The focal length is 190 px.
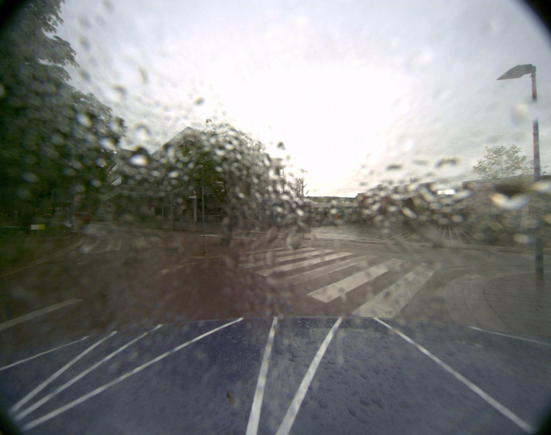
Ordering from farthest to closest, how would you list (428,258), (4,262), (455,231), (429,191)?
(429,191)
(455,231)
(428,258)
(4,262)

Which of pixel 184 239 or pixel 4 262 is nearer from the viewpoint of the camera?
pixel 4 262

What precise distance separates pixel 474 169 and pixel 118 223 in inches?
1889

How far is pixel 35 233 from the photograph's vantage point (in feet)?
38.7

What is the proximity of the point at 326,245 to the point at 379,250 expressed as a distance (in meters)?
3.26

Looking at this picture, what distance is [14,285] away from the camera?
15.8 feet

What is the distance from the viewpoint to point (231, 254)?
28.2 ft

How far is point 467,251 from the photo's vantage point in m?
12.2

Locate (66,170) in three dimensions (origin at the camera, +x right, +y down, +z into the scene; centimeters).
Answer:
(-1307, -303, 1201)

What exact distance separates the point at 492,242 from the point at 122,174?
53.6m

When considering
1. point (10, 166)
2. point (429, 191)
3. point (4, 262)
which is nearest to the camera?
point (4, 262)

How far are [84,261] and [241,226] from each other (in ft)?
50.5

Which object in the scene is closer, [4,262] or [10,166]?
[4,262]

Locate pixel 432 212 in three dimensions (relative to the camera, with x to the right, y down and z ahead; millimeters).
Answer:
(45081, -2141, 55994)

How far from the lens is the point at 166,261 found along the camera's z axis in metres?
7.18

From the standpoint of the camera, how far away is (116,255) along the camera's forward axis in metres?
8.22

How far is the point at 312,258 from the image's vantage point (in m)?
8.75

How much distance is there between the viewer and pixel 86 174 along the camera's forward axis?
14.9 m

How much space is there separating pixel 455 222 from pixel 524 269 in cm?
4982

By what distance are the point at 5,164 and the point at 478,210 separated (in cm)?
6857

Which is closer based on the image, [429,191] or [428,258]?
[428,258]

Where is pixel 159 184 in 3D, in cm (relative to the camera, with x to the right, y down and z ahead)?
(-2328, -700, 3831)

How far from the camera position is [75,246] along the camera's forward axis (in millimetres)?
10401
